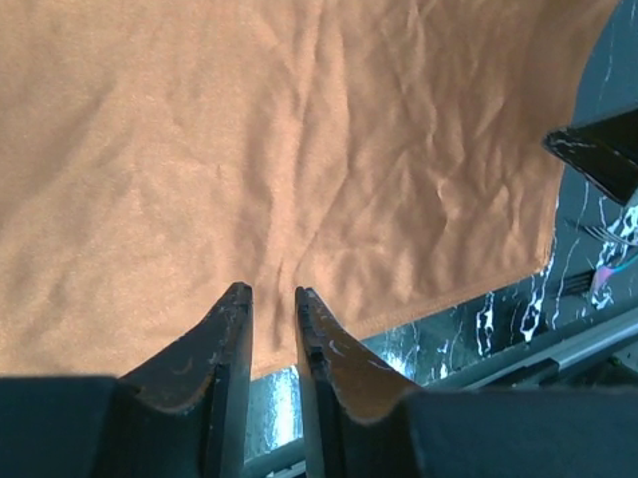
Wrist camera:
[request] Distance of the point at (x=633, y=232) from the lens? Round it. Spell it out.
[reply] twenty-one inches
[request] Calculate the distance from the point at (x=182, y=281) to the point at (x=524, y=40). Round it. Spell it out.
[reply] eleven inches
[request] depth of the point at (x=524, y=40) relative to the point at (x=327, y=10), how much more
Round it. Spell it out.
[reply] four inches
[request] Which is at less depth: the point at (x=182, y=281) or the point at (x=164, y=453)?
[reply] the point at (x=164, y=453)
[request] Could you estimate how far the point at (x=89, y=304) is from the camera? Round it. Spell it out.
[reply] nine inches
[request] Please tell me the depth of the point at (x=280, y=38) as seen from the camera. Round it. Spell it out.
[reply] ten inches
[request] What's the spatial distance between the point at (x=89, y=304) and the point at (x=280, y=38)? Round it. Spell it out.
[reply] six inches
